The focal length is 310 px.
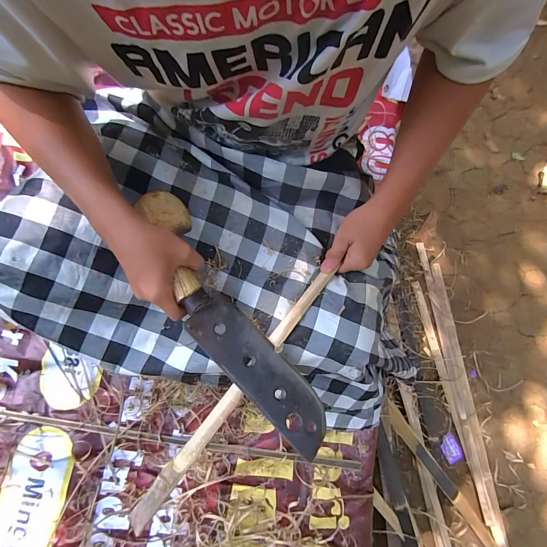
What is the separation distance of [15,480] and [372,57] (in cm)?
75.4

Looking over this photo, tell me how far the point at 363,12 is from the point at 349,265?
268 mm

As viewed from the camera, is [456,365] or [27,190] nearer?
[27,190]

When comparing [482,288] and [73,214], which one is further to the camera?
[482,288]

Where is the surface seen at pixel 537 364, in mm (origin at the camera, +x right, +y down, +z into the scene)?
(934, 321, 1083)

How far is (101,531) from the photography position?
0.488 metres

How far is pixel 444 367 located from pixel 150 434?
943mm

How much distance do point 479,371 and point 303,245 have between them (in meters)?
0.967

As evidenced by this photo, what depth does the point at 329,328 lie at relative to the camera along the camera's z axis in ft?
1.313

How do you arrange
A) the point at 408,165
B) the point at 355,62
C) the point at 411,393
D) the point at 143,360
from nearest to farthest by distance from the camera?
the point at 355,62
the point at 408,165
the point at 143,360
the point at 411,393

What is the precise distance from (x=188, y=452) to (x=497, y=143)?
1594 millimetres

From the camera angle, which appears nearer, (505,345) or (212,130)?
(212,130)

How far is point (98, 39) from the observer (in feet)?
0.846

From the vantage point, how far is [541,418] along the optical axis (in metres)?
1.034

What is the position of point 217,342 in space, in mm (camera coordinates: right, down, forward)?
(-66, 82, 363)

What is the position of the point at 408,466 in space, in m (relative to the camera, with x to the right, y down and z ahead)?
(0.421, 0.602, 0.957)

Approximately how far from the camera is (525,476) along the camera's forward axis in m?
0.973

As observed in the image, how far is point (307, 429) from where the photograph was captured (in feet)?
1.169

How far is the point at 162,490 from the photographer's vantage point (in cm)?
34.3

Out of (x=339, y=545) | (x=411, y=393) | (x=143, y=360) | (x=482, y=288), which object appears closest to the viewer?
(x=143, y=360)

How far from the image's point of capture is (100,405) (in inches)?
20.43

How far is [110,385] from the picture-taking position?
53.1cm

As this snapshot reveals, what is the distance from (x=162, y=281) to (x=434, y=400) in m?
1.018
